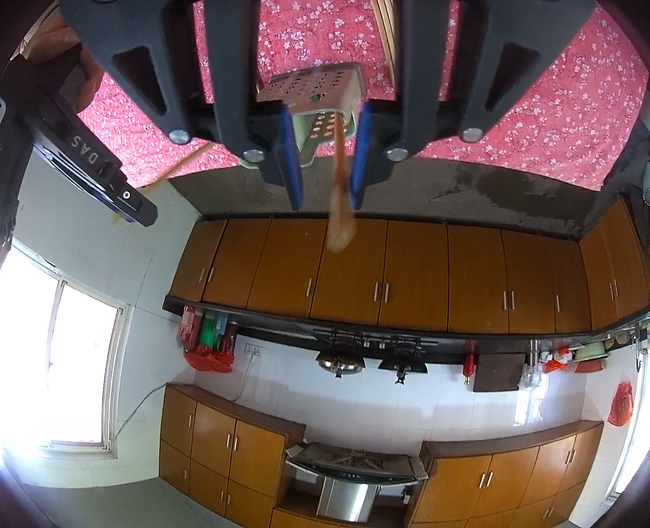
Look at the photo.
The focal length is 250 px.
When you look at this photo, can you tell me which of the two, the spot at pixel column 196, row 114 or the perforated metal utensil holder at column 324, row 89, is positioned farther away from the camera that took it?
perforated metal utensil holder at column 324, row 89
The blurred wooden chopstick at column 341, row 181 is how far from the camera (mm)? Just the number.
110
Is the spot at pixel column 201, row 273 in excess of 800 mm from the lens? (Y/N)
Y
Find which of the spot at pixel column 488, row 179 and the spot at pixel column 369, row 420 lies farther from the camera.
spot at pixel column 369, row 420
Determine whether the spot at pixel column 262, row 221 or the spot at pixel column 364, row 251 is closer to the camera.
spot at pixel column 364, row 251
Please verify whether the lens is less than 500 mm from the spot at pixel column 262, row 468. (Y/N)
N
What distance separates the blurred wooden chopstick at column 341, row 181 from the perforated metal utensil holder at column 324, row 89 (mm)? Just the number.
166
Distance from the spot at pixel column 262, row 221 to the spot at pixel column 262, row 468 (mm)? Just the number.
1729
